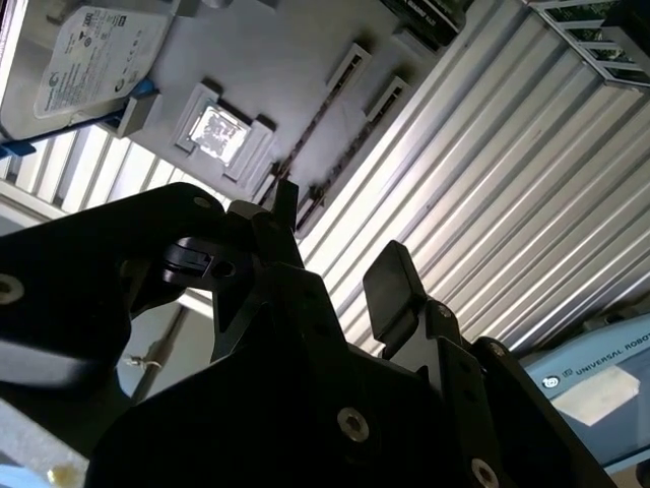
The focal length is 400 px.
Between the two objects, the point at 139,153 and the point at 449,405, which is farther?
the point at 139,153

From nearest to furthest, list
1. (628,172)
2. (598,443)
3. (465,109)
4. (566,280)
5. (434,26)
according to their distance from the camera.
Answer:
(434,26) < (465,109) < (628,172) < (566,280) < (598,443)

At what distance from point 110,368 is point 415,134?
0.970ft

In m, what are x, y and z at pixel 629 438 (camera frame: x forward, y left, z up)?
(0.440, -0.337, -0.216)

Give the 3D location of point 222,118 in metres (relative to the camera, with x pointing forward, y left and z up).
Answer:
(0.299, 0.076, 0.093)

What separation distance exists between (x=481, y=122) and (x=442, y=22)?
11.8cm

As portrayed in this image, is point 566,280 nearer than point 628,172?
No

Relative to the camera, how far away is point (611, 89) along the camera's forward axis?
0.990 ft

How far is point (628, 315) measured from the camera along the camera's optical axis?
1.226ft

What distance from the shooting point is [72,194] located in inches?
13.77

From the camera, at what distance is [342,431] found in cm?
6.1

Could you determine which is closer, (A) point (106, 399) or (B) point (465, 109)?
(A) point (106, 399)

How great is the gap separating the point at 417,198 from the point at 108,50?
0.247 meters

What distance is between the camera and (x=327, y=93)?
0.979 ft

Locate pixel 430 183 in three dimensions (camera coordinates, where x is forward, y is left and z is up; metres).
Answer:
(0.340, -0.090, 0.051)

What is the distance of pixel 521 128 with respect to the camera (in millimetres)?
316

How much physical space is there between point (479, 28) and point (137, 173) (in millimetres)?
291

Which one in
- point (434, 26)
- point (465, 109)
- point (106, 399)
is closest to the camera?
point (106, 399)

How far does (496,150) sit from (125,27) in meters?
0.276

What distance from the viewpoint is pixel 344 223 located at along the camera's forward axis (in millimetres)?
359

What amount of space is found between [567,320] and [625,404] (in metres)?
0.108

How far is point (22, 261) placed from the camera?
0.072m

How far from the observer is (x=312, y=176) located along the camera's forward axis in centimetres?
32.9
